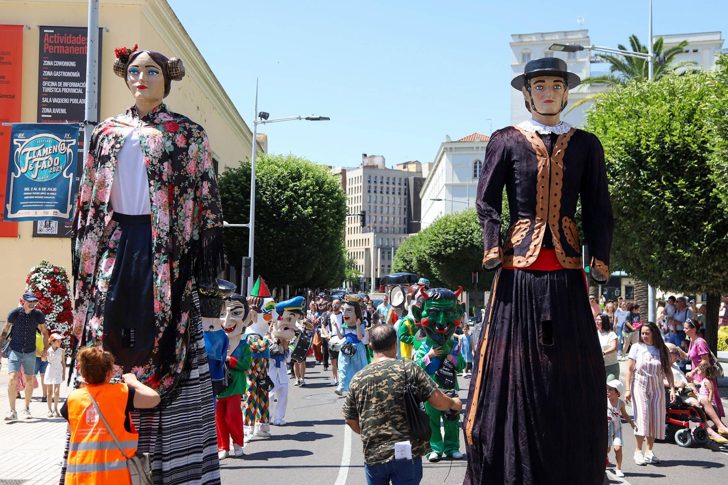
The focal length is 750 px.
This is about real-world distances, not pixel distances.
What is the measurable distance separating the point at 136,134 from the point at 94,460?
1.73 meters

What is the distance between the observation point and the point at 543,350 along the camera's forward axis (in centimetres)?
403

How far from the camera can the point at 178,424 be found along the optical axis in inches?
151

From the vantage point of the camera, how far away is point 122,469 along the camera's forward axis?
3871 mm

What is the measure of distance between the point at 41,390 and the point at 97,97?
28.6 ft

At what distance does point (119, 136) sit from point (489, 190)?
2.10 m

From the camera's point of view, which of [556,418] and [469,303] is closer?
[556,418]

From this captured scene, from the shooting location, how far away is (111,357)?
3.77 meters

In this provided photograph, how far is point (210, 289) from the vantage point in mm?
4035

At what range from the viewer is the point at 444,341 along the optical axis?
340 inches

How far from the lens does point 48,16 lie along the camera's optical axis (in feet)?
82.1

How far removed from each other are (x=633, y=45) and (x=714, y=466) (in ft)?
101

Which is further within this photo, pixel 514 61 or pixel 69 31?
pixel 514 61

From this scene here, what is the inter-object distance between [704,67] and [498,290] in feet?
203

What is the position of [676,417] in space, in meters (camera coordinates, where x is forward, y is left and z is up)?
(10.27, -4.28, -2.40)

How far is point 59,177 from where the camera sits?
804 cm

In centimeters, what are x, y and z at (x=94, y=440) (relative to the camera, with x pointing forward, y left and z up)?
(395, 142, -104)

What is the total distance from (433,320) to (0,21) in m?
22.3

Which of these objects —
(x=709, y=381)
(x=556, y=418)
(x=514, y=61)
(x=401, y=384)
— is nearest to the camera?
(x=556, y=418)

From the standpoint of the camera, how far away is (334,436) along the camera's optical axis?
410 inches

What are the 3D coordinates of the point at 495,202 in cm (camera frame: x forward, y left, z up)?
(445, -78, 24)

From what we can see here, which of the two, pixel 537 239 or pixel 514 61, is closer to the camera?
pixel 537 239

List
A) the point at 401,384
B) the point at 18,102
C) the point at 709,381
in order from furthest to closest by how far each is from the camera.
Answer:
the point at 18,102 → the point at 709,381 → the point at 401,384
